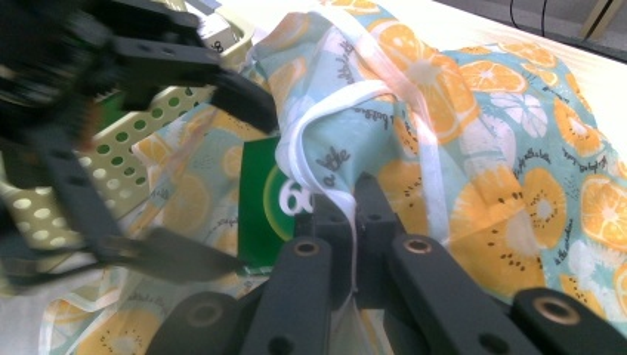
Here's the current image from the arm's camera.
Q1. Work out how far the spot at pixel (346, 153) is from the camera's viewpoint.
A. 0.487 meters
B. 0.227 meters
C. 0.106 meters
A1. C. 0.106 meters

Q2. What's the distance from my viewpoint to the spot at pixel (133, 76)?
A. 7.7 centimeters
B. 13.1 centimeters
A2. B. 13.1 centimeters

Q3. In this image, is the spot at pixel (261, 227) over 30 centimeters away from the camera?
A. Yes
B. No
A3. B. No

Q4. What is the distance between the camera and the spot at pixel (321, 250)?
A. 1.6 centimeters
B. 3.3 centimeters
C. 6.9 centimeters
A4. C. 6.9 centimeters

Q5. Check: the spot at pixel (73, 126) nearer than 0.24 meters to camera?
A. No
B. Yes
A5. B. Yes

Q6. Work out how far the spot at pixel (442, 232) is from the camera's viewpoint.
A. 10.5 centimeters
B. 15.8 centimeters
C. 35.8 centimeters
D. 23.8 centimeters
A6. A. 10.5 centimeters

